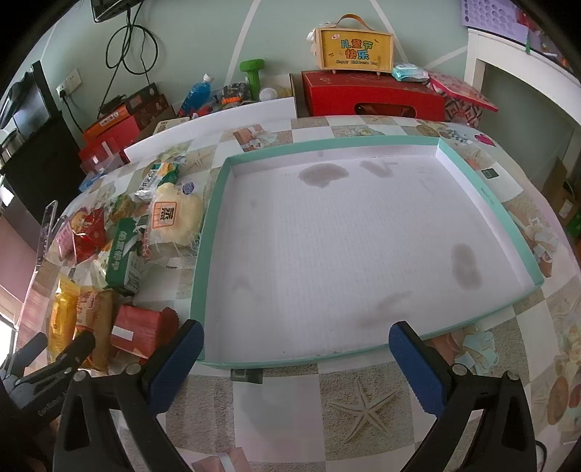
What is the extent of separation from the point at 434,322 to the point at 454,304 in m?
0.025

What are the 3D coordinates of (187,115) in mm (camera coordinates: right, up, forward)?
(-301, 398, 488)

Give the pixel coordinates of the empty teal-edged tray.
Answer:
(490, 203)

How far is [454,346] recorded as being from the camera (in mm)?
125

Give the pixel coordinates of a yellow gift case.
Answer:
[354,49]

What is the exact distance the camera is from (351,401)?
0.401 ft

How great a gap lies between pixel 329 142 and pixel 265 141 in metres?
0.109

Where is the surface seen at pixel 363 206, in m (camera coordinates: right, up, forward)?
(0.068, 0.049, 0.209)

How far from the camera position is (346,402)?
0.400 ft

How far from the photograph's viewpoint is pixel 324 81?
1.258ft

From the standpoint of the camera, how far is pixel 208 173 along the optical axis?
0.285m

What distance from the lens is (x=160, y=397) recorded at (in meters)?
0.058

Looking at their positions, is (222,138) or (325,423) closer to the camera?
(325,423)

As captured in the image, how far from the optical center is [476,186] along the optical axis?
185 mm

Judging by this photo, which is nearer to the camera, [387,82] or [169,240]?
[169,240]

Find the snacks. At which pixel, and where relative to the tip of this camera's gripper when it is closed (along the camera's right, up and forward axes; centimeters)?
(124,254), offset (-16.0, 3.8, 3.6)

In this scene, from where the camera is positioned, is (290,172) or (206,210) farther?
(290,172)

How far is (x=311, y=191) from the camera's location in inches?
9.05

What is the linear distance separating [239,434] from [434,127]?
49.2cm

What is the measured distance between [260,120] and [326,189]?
0.251 m
